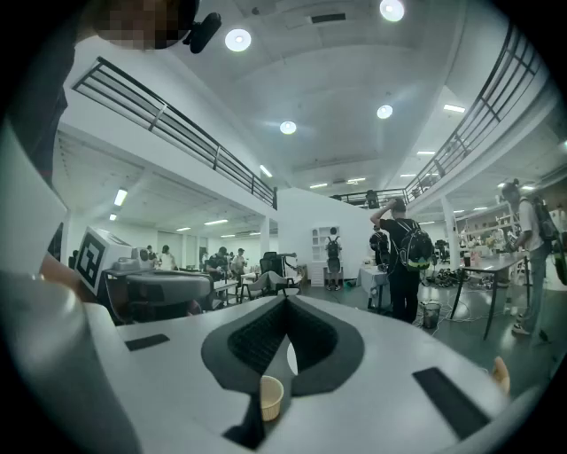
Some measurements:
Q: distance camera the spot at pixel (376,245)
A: approx. 3.582 meters
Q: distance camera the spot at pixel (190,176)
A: approx. 2.011 meters
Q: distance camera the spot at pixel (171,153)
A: approx. 1.618 meters
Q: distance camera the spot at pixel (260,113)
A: approx. 3.860 meters
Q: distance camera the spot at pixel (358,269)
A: approx. 4.168 meters
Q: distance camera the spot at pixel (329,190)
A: approx. 9.307 meters
